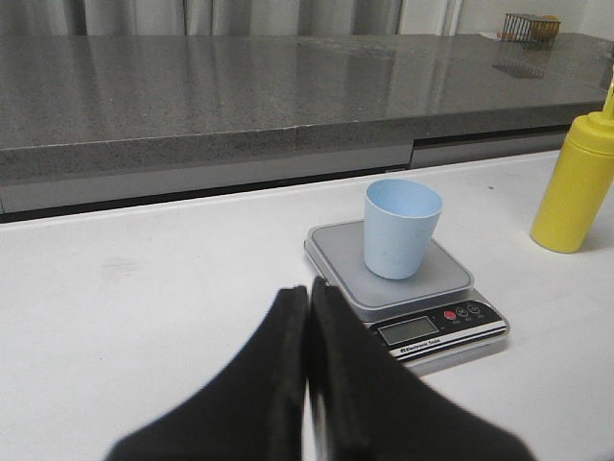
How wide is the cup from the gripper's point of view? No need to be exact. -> about 67 millimeters
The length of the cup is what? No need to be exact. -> about 102 millimeters
